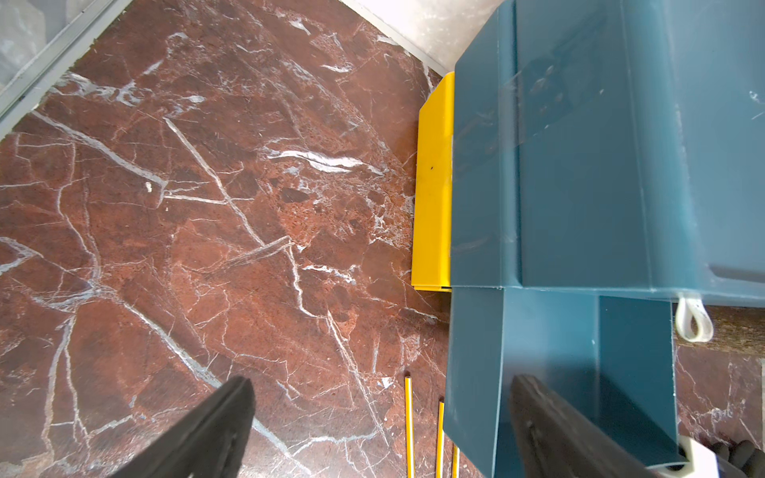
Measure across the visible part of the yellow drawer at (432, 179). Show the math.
Actual size ≈ 20.2 cm
Endpoints: (430, 291), (434, 90)
Apparent size = √((434 - 430)² + (291 - 90)²) = 201 px
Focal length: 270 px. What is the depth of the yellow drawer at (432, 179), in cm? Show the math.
Depth = focal length · actual size / apparent size = 270 · 20.2 / 201 = 27.1 cm
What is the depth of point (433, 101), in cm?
29.4
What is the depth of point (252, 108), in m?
0.28
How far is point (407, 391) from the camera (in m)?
0.28
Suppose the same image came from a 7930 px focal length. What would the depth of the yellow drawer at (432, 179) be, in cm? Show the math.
Depth = focal length · actual size / apparent size = 7930 · 20.2 / 201 = 796.9 cm
